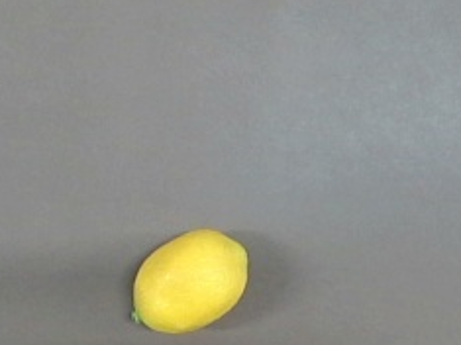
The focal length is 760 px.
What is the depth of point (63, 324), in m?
0.566
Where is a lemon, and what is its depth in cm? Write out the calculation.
Position in the image: (193, 279)
Endpoints: (136, 281), (246, 281)
Size in the image = 246 - 136 = 110 px
Actual size ≈ 7.5 cm
Depth = focal length · actual size / size in the image = 760 · 7.5 / 110 = 51.8 cm
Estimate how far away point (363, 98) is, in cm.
55.5
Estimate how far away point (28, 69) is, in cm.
55.5
